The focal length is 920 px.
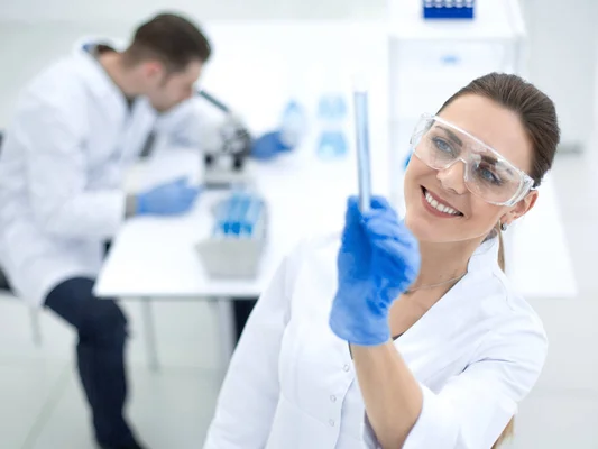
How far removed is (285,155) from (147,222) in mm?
519

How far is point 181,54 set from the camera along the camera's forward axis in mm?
2614

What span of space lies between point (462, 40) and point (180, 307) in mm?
1556

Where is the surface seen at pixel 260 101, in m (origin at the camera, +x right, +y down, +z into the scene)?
(-0.13, -0.41, 3.09)

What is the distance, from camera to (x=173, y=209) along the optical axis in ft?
8.25

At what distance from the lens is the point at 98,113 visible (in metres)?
2.66

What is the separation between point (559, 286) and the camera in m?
2.20

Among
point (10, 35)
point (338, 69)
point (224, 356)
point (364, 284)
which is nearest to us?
point (364, 284)

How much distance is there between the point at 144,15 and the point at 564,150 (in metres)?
2.94

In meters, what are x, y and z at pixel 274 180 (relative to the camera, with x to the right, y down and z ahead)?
(-0.07, -0.13, 2.69)

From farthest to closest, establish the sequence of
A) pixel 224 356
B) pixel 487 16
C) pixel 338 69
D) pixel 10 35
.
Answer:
pixel 10 35
pixel 338 69
pixel 224 356
pixel 487 16

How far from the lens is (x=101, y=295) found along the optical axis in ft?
7.35

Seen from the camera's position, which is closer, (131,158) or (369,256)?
(369,256)

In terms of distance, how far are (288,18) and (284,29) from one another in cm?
265

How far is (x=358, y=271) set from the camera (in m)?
1.17

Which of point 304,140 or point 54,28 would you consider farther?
point 54,28

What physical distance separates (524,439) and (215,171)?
1141 mm

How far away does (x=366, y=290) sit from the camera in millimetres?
1140

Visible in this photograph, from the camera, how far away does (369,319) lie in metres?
1.13

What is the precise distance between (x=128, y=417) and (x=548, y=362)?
4.39 feet

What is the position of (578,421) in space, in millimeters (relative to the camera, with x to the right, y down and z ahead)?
(818, 577, 2696)

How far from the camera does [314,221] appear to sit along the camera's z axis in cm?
245

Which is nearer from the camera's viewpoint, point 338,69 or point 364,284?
point 364,284
